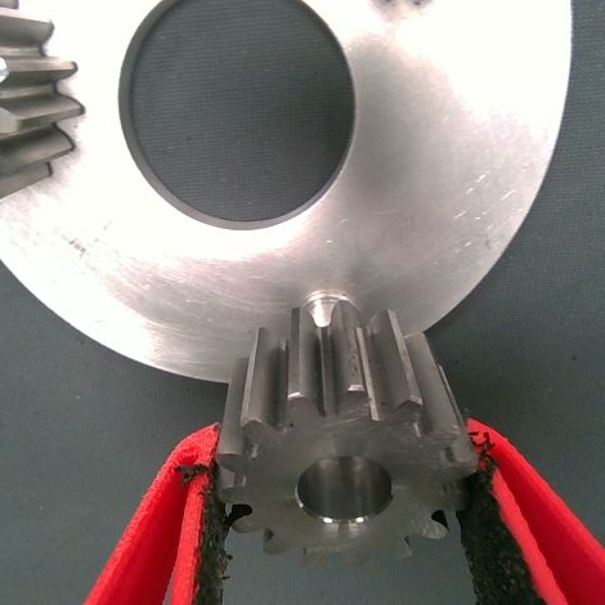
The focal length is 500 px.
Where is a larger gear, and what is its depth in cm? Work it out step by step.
Location: (346, 451)
Edges: (219, 447), (460, 417)
Span in the image = √((460 − 219)² + (447 − 417)²) = 243 px
True span ≈ 3.7 cm
Distance = focal length × true span / span in the image = 500 × 3.7 / 243 = 7.6 cm
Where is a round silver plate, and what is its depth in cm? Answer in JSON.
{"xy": [461, 80], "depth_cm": 10.1}
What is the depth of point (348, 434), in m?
0.074
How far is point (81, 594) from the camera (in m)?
0.188
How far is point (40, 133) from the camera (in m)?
0.097
